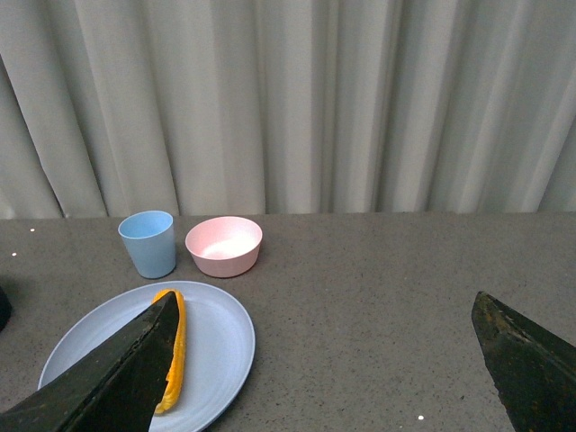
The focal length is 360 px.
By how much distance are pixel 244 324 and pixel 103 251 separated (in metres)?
0.323

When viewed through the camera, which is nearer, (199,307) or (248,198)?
(199,307)

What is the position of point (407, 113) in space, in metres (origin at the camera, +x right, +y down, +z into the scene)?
(0.212, -0.190, 0.637)

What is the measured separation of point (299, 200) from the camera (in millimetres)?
705

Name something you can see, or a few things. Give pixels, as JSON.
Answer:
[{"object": "corn", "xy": [179, 358]}]

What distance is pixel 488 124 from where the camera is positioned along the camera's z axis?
2.026ft

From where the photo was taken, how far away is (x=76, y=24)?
539 mm

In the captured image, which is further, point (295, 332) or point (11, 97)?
point (11, 97)

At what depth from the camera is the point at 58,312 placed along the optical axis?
1.568 feet

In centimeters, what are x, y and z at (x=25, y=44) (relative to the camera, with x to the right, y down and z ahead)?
(-38.7, -25.9, 52.3)

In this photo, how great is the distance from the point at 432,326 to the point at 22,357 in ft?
1.626

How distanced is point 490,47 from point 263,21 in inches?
14.50

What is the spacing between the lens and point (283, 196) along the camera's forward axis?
71.4 cm

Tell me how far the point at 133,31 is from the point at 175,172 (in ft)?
0.795

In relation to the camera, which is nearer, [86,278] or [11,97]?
[86,278]

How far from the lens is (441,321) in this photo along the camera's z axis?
0.455 m

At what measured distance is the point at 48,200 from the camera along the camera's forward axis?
0.680m

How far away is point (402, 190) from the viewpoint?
0.706m
